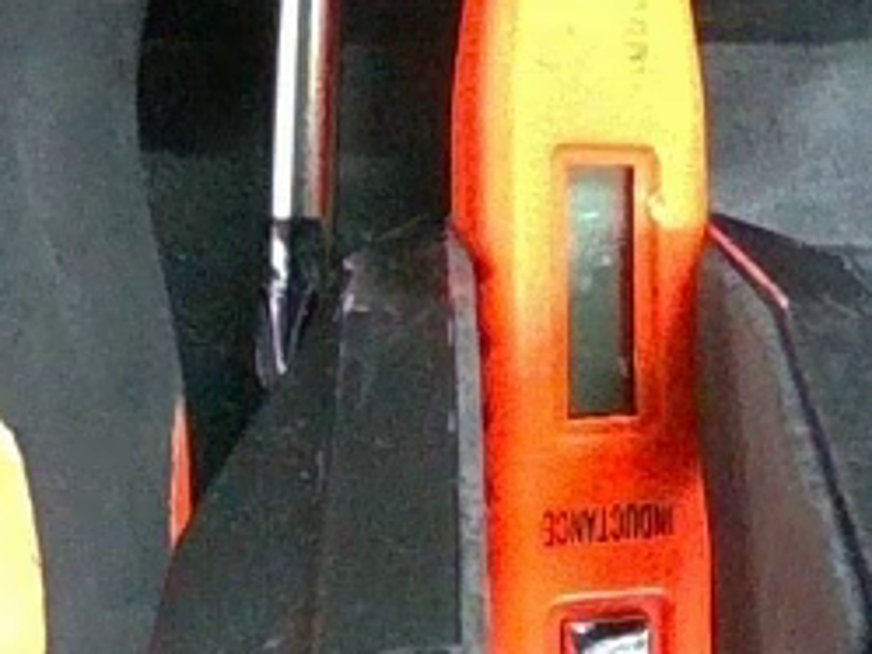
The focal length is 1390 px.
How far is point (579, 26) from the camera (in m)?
0.093
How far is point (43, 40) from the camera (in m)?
0.099
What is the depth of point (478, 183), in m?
0.094
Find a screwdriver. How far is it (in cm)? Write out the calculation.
Pixel: (579, 113)
Edges: (452, 160), (704, 157)
Apparent size = √((704 − 452)² + (160 − 157)²) = 252 px
Actual size ≈ 1.7 cm
Depth = focal length × actual size / apparent size = 1390 × 1.7 / 252 = 9.4 cm
